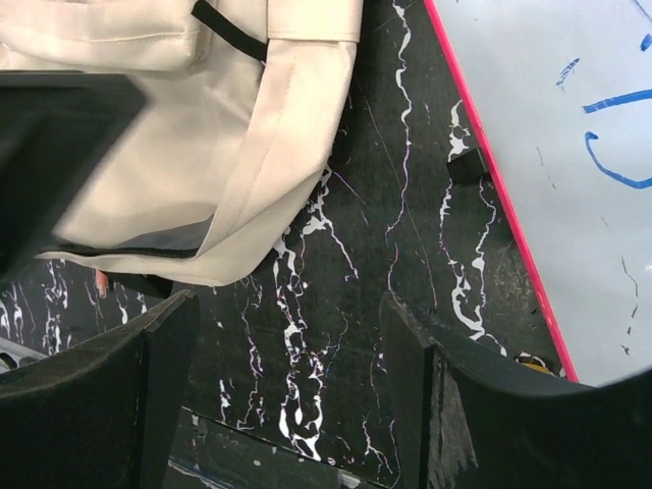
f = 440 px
Teleop check — nudging the hand 30 centimetres forward, would it still be short of the black strap at (245, 43)? Return a boolean. Answer: false
Sideways distance, fingertips to the black strap at (245, 43)? Answer in a sentence. Answer: The sideways correction needed to align the end effector with the black strap at (245, 43) is 2.6 centimetres to the left.
